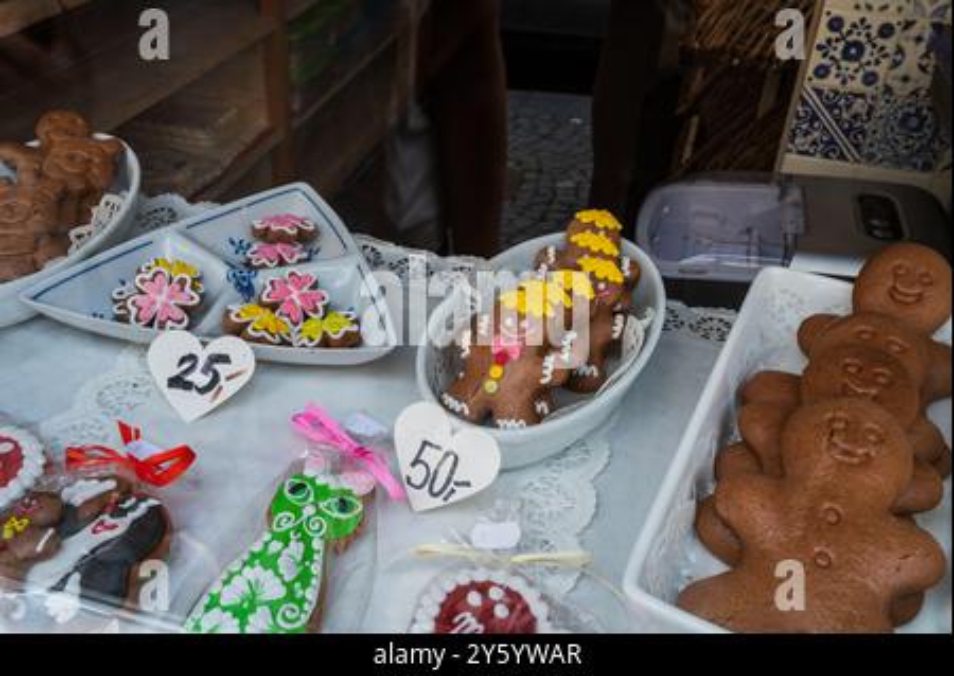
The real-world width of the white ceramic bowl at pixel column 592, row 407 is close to 0.13 m.
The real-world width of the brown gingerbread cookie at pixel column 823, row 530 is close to 0.12 m.
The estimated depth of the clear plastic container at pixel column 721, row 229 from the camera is 1.07 m.
